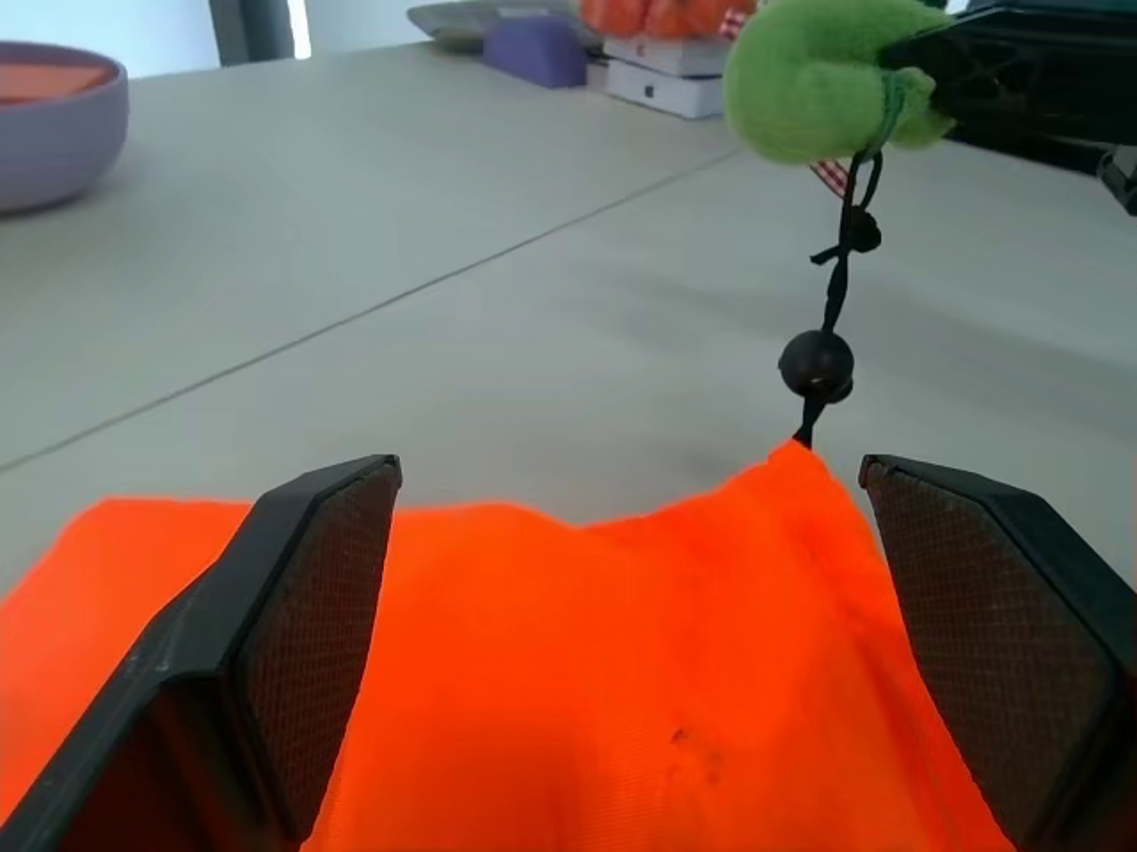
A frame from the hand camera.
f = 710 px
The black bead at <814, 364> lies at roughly 16.7 cm from the camera.
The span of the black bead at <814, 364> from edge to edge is 1.7 cm.
